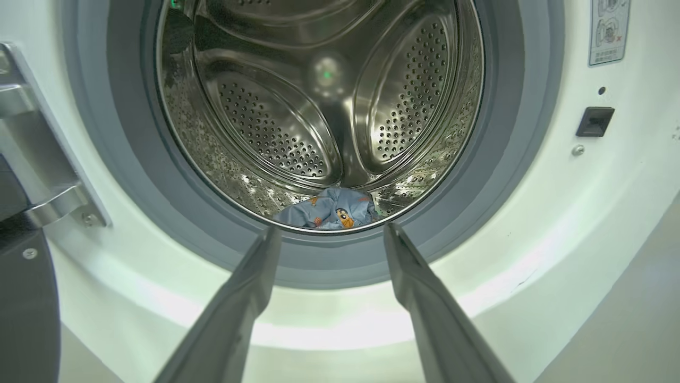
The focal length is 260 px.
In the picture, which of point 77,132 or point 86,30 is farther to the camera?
point 77,132

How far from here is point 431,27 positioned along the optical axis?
1.456 ft

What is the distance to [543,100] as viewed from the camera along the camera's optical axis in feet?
0.557

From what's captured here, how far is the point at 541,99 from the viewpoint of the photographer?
0.556 feet

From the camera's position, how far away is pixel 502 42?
0.555ft

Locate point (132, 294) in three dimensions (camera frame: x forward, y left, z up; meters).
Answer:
(0.232, 0.190, -0.099)

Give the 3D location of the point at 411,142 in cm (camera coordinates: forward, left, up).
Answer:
(54.3, -14.6, 9.0)

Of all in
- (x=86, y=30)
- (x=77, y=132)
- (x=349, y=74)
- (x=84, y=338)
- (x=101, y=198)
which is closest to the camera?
(x=86, y=30)

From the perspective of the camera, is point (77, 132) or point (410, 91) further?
point (410, 91)

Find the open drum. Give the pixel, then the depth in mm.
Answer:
(265,132), 521 mm

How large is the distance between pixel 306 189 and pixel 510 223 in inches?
16.45

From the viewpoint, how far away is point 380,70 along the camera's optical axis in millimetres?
462

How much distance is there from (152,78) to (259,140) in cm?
32.3

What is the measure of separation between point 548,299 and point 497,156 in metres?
0.172

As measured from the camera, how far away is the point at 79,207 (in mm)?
190

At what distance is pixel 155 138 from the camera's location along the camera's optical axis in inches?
8.18

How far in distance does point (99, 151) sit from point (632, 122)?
0.373m

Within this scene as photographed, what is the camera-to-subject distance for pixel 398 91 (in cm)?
48.8
